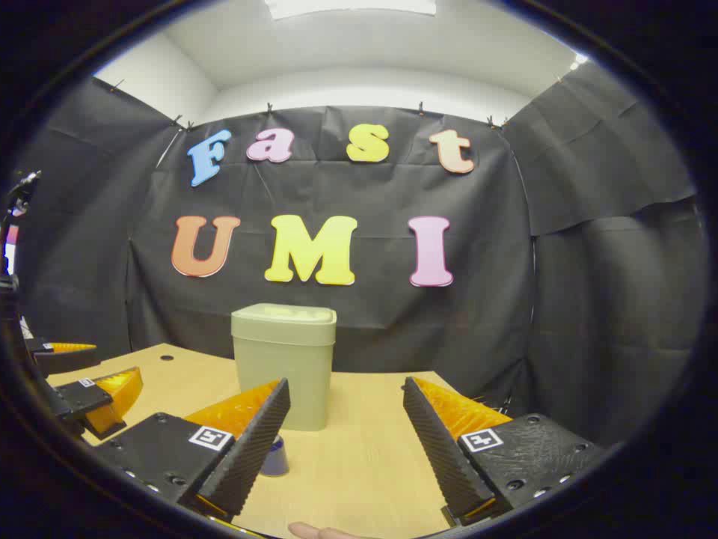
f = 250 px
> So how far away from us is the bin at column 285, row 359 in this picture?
390 mm
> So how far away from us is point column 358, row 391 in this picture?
644 mm
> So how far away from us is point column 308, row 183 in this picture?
958 mm
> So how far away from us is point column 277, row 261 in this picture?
898 mm
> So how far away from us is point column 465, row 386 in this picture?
810 mm
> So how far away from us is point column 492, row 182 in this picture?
860 mm
